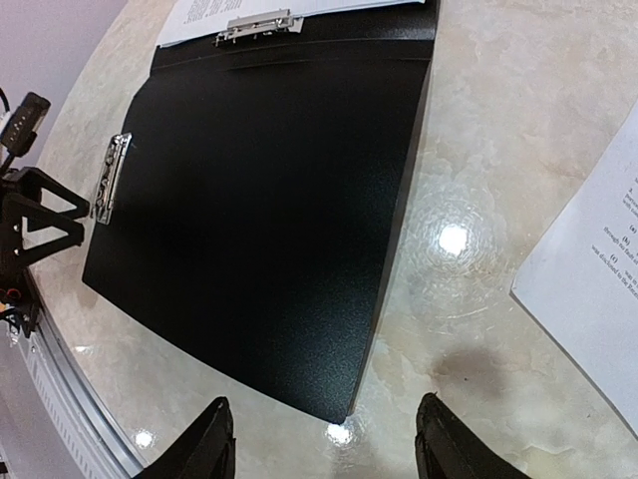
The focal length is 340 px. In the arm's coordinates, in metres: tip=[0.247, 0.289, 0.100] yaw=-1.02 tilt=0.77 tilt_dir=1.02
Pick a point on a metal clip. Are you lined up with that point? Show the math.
Metal clip: at (116, 152)
Where the gripper would land if lowered straight down: (390, 370)
Offset right in the image: about -0.268 m
Offset up in the image: about 0.195 m
Image right, in the arm's axes = (cos(yaw), sin(yaw)) = (cos(-1.02), sin(-1.02)) = (0.523, -0.852)
Image up, in the arm's axes = (-sin(yaw), cos(yaw)) = (0.852, 0.523)
Move = offset right * image right + offset up * image up = -0.268 * (0.523, -0.852) + 0.195 * (0.852, 0.523) = (0.026, 0.330) m
Target = tip + move = (0.247, 0.289) + (0.026, 0.330) = (0.273, 0.619) m
Distance to move = sqrt(0.026^2 + 0.330^2) = 0.331 m
Lined up (within 0.02 m)? 0.331 >= 0.02, so no
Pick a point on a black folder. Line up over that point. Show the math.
Black folder: at (246, 244)
Where the gripper would land if lowered straight down: (390, 370)
Offset right in the image: about -0.091 m
Offset up in the image: about 0.078 m
Image right, in the arm's axes = (cos(yaw), sin(yaw)) = (cos(-1.02), sin(-1.02)) = (0.523, -0.852)
Image up, in the arm's axes = (-sin(yaw), cos(yaw)) = (0.852, 0.523)
Move = offset right * image right + offset up * image up = -0.091 * (0.523, -0.852) + 0.078 * (0.852, 0.523) = (0.019, 0.118) m
Target = tip + move = (0.247, 0.289) + (0.019, 0.118) = (0.266, 0.407) m
Distance to move = sqrt(0.019^2 + 0.118^2) = 0.120 m
Lined up before moving (within 0.02 m)? 0.120 >= 0.02, so no
